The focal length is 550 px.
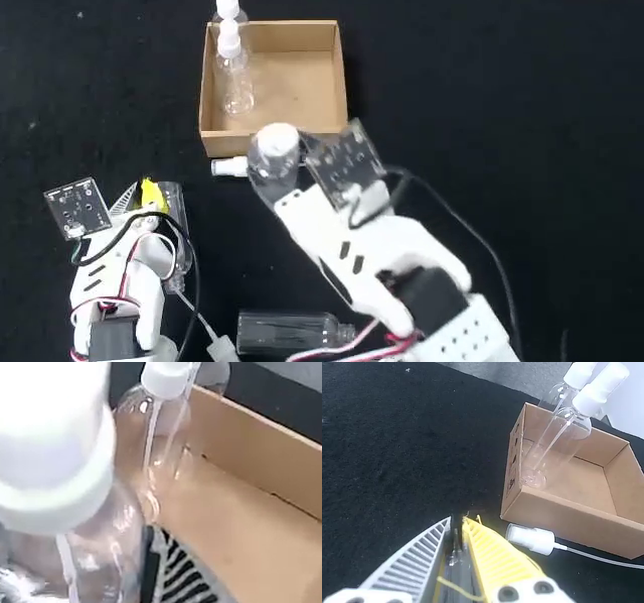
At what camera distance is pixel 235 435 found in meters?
0.374

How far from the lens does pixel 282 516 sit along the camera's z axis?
0.379 meters

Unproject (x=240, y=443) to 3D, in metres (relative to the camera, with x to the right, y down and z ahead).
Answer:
(0.052, -0.026, 0.377)

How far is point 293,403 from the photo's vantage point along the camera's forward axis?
0.454 m

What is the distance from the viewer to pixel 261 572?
34.8 centimetres

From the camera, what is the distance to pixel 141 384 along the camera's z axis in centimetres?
28.8

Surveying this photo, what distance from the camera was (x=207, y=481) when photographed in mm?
384

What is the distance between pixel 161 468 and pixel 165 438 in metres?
0.028

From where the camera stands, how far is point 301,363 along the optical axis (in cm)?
64.3

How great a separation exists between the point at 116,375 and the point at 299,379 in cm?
28.1

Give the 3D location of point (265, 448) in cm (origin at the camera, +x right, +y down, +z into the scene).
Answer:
(6.7, -2.2, 37.0)

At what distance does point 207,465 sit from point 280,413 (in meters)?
0.089

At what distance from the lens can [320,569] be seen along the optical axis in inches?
14.10

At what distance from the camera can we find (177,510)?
1.197ft

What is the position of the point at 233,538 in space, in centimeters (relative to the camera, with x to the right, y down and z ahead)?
(4.5, 3.5, 36.1)
